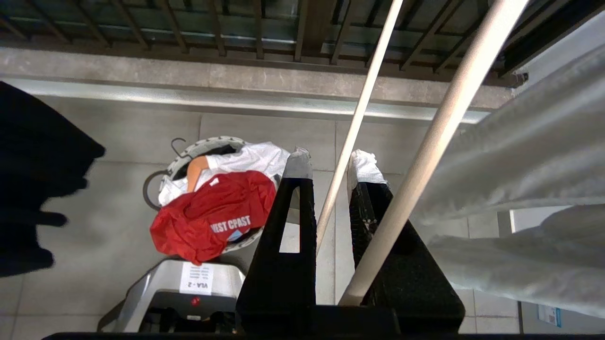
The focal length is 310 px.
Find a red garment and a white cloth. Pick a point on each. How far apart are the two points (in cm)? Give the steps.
Red garment: pixel (225, 209), depth ≈ 90.2 cm
White cloth: pixel (261, 157), depth ≈ 95.6 cm
Offset across the image ≈ 18.3 cm
Depth offset = 95.6 − 90.2 = 5.4 cm
Distance = √(offset across the image² + depth offset²) = √(18.3² + 5.4²) = 19.1 cm
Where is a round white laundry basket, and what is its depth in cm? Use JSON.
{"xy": [211, 143], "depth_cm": 98.3}
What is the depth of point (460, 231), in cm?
130.7
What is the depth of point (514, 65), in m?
1.053
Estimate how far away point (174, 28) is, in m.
0.937
